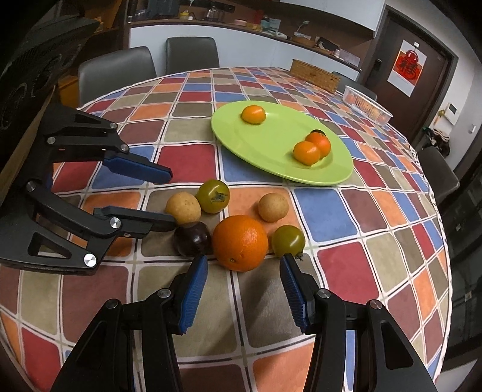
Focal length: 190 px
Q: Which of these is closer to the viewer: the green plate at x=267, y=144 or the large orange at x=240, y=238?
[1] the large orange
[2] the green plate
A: [1] the large orange
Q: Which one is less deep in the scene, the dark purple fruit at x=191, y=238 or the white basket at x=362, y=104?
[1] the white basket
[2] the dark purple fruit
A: [2] the dark purple fruit
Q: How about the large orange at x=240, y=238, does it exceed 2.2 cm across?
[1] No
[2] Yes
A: [2] Yes
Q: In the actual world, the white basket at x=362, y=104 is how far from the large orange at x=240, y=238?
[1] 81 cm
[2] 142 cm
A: [1] 81 cm
